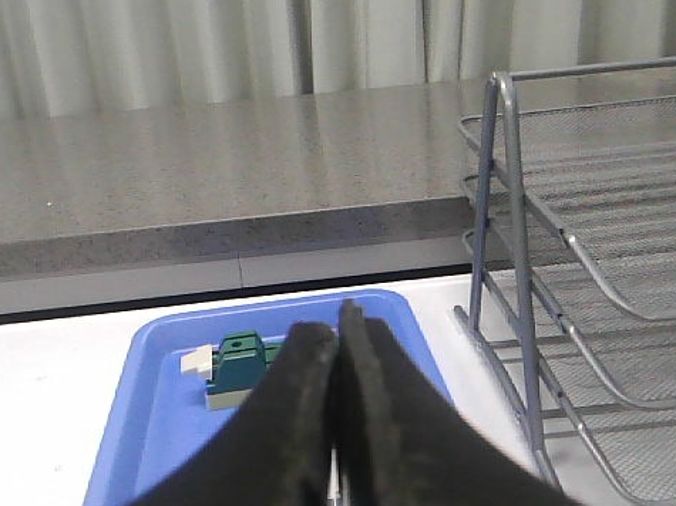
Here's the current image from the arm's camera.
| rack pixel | (645, 250) |
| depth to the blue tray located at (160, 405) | 0.603 metres |
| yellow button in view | No |
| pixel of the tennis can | Not in this picture |
